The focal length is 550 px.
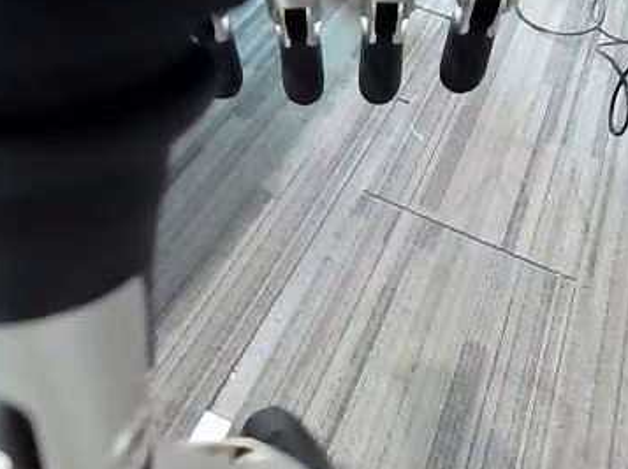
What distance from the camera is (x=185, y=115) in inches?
2.79

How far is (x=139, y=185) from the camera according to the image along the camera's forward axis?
2.80 inches

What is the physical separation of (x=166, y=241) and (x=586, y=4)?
2.707 ft

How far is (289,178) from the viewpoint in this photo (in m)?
0.74

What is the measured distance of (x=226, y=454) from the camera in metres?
0.21

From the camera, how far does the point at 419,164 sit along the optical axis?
74.8 cm

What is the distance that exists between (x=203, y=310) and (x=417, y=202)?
0.983 feet

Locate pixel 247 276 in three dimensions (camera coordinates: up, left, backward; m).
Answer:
(-0.049, 0.077, -0.666)

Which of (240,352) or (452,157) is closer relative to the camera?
(240,352)

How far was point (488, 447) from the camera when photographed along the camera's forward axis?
0.57 meters

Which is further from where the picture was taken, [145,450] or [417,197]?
[417,197]

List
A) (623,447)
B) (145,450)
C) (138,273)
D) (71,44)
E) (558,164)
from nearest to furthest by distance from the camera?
1. (71,44)
2. (138,273)
3. (145,450)
4. (623,447)
5. (558,164)

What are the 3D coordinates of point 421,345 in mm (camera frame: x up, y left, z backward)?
(-125, -122, -621)

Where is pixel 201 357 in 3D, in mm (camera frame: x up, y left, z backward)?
(-132, 119, -619)

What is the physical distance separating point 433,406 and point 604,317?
239 mm

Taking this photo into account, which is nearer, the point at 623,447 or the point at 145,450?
the point at 145,450

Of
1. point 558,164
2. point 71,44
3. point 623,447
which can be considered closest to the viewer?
point 71,44

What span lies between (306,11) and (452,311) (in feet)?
1.73

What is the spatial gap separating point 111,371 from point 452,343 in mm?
577

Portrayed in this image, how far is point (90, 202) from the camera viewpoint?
0.07 meters

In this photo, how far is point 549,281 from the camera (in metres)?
0.66

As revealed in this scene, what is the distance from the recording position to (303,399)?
0.59m

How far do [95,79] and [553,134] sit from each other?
823mm
